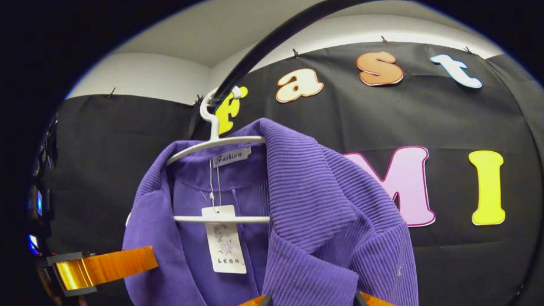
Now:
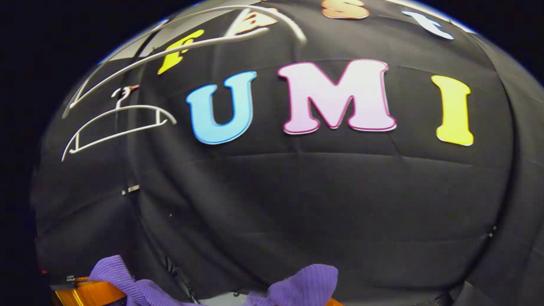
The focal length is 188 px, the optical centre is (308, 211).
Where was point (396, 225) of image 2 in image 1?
[432, 301]
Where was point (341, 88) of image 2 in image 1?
[387, 184]
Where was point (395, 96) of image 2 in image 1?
[435, 187]
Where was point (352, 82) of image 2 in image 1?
[397, 175]
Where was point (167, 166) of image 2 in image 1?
hidden
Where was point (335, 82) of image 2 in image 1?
[382, 177]
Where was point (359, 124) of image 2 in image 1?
[403, 220]
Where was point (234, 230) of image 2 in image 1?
hidden
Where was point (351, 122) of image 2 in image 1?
[397, 218]
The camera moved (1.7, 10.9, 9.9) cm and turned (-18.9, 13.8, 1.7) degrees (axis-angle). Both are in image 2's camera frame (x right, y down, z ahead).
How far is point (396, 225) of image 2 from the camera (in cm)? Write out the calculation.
Same point in image 1: (432, 301)
Lens distortion: too large to triangulate
Depth by eye ≈ 57.1 cm
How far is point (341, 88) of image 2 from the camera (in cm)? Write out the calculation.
Same point in image 1: (387, 184)
Lens distortion: too large to triangulate
Depth by eye ≈ 39.9 cm
